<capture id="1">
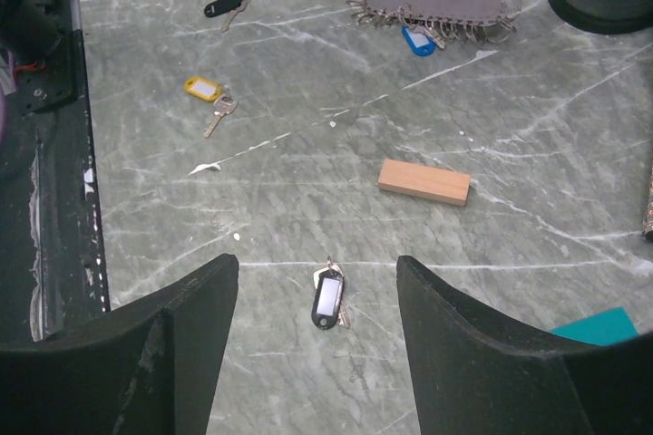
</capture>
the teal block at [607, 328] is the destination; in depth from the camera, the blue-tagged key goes closer
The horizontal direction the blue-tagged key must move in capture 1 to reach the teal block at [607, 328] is right.
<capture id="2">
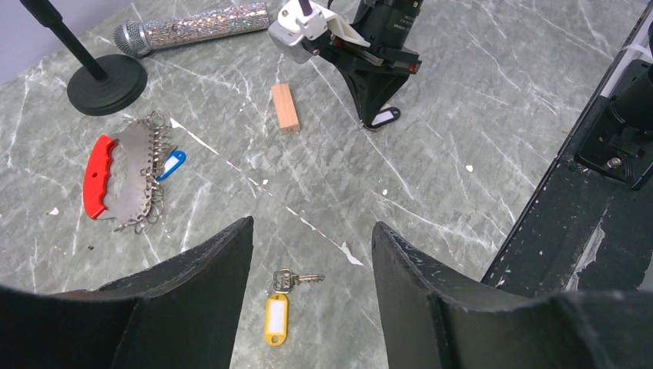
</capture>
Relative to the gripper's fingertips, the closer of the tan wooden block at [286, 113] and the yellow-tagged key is the yellow-tagged key.
